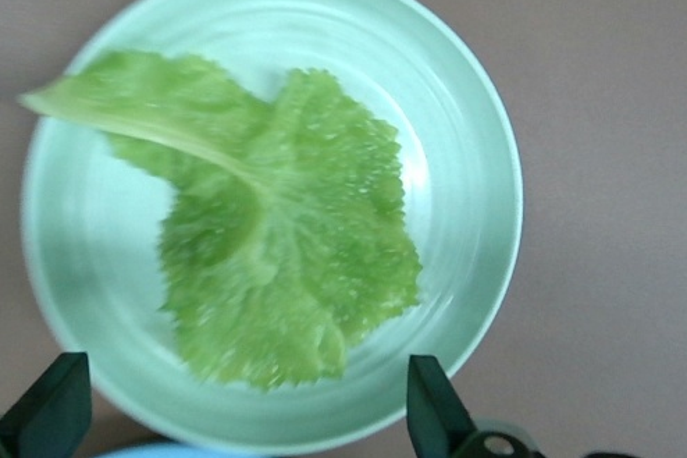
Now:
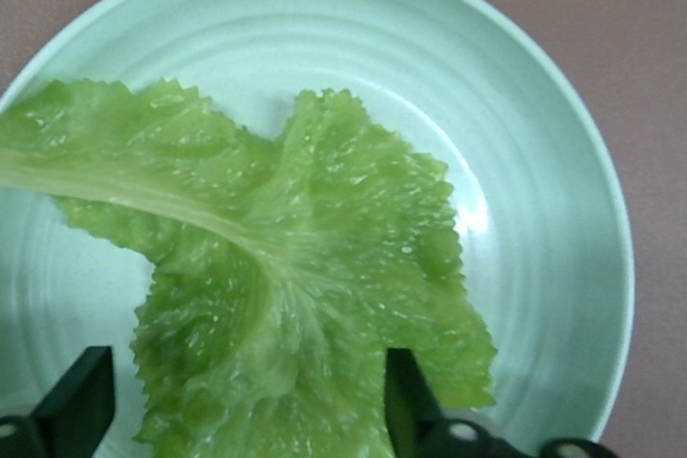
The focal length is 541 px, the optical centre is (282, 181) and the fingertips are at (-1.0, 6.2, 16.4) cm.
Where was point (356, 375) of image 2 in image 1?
[320, 279]
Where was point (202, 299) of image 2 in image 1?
[210, 217]
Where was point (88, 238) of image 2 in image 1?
[130, 167]
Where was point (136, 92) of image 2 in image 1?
[171, 61]
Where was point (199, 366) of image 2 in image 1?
[206, 263]
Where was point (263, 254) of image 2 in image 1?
[258, 185]
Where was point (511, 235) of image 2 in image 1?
[441, 187]
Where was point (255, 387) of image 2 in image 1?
[246, 278]
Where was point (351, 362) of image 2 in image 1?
[316, 269]
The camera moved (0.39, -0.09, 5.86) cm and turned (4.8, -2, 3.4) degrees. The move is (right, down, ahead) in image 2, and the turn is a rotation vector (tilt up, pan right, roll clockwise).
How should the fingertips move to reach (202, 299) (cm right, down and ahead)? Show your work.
Same point in image 1: (210, 217)
Lens distortion: small
With the camera's turn undone = (210, 217) rotated by (-4.8, 2, -3.4) degrees = (232, 266)
Shift in y = 266 - 299 = -33 px
Pixels from centre = 266 - 181 = 85 px
Depth = (focal length * move down - pixels from centre * move ahead) / shift = (541 * (-0.09) - 85 * 5.86) / (-33) = (-48.69 - 498.1) / (-33) = -546.79 / (-33) = 16.6 cm
Right of the camera = (x - centre x) * depth / focal length = (202 - 282) * 16.6 / 541 = -2.5 cm
Down from the camera = (y - centre y) * depth / focal length = (299 - 181) * 16.6 / 541 = 3.6 cm
Offset = (right, down, depth) - fingertips = (-2.5, 3.6, 16.6) - (-1.0, 6.2, 16.4) = (-1.5, -2.6, 0.2) cm
Would the fingertips close on that exact spot? no
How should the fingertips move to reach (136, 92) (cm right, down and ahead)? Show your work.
Same point in image 1: (171, 61)
Lens distortion: small
With the camera's turn undone = (171, 61) rotated by (-4.8, 2, -3.4) degrees = (187, 114)
Shift in x = 187 - 136 = 51 px
Pixels from centre = 187 - 282 = -95 px
Depth = (focal length * move right - pixels from centre * move ahead) / shift = (541 * 0.39 - (-95) * 5.86) / 51 = (210.99 - (-556.7)) / 51 = 767.69 / 51 = 15.1 cm
Right of the camera = (x - centre x) * depth / focal length = (136 - 282) * 15.1 / 541 = -4.1 cm
Down from the camera = (y - centre y) * depth / focal length = (92 - 181) * 15.1 / 541 = -2.5 cm
Offset = (right, down, depth) - fingertips = (-4.1, -2.5, 15.1) - (-1.0, 6.2, 16.4) = (-3.1, -8.7, -1.3) cm
Would the fingertips close on that exact spot? no
